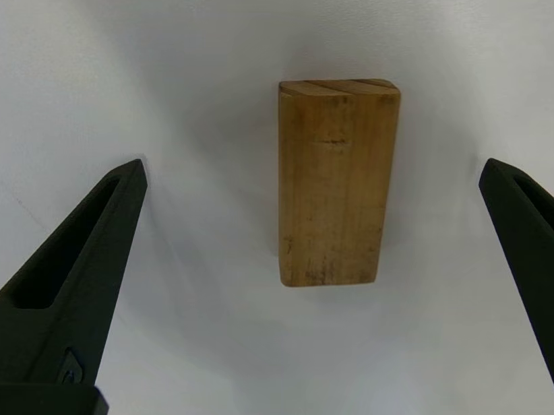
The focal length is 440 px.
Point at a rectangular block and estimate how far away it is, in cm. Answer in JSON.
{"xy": [334, 184], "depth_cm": 13.2}
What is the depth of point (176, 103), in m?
0.15
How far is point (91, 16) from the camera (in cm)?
13.3
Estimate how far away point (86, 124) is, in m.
0.15
